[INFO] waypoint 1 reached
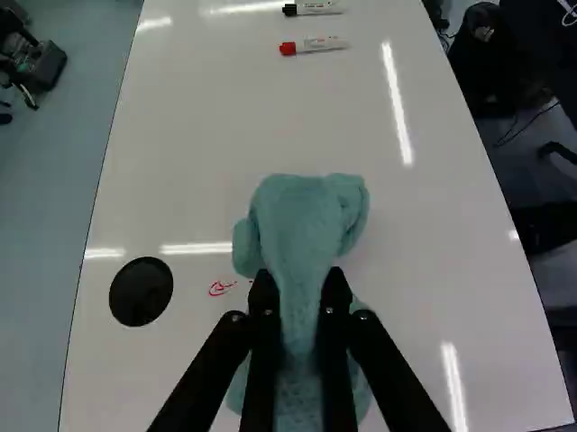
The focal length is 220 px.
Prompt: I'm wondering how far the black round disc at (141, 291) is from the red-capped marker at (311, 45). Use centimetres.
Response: approximately 48.2 cm

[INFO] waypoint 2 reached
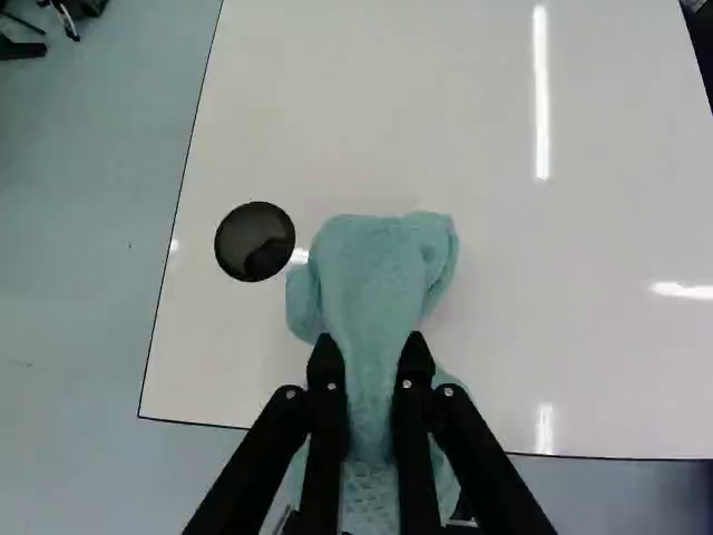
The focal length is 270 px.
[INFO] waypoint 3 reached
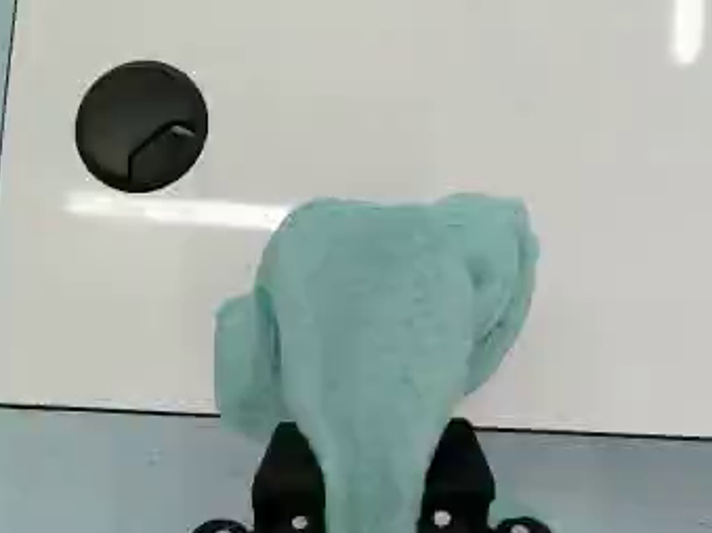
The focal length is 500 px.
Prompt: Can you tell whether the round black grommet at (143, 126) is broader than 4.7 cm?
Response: yes

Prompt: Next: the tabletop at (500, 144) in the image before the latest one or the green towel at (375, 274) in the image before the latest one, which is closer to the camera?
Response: the green towel

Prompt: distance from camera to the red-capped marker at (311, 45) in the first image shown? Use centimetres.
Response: approximately 38.1 cm

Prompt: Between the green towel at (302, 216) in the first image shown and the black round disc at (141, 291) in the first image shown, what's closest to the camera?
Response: the green towel

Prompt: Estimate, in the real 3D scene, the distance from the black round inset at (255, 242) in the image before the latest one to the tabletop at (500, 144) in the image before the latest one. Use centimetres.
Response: approximately 28.5 cm

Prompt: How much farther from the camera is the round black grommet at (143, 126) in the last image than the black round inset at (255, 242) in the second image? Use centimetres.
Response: 4.6 cm

